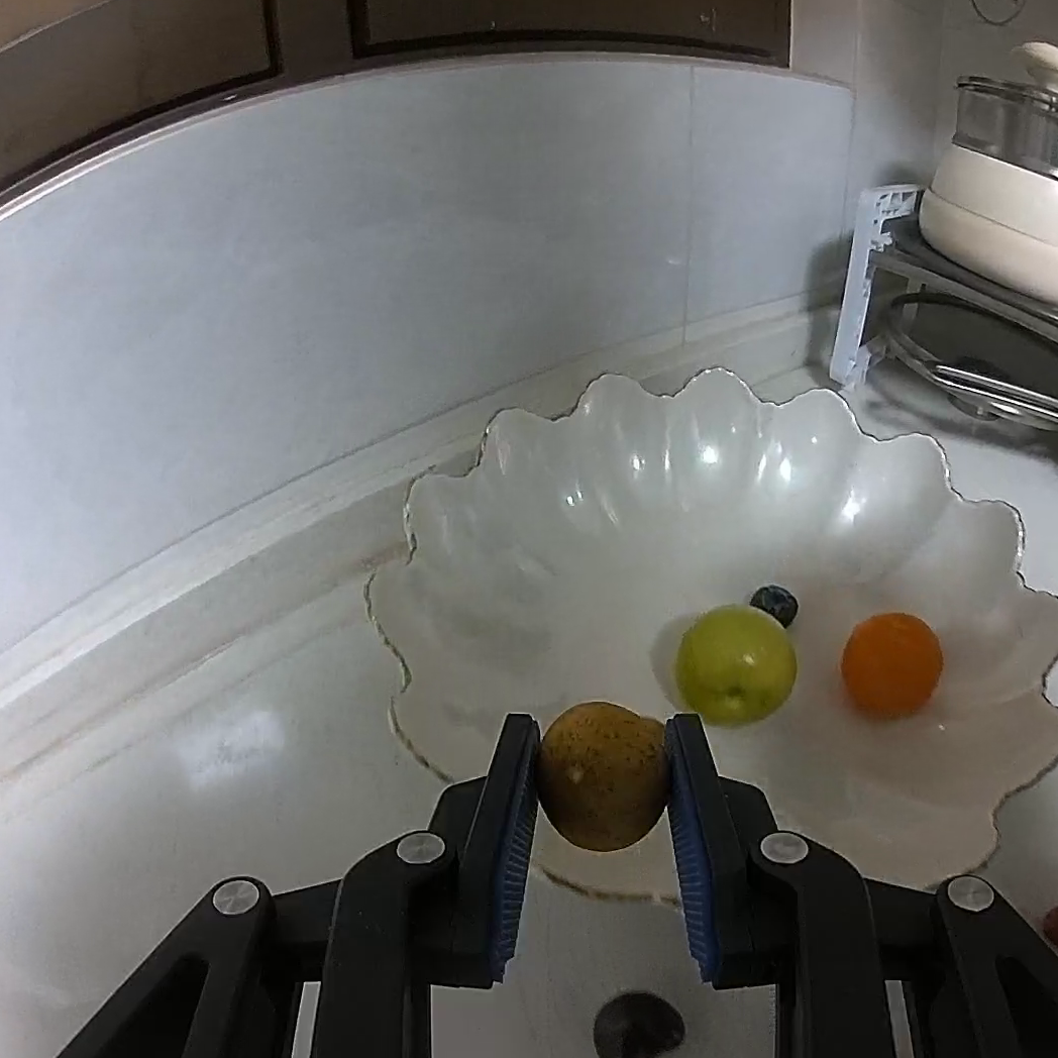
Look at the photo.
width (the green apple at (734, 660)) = 4.6 cm
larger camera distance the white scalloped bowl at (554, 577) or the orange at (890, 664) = the white scalloped bowl
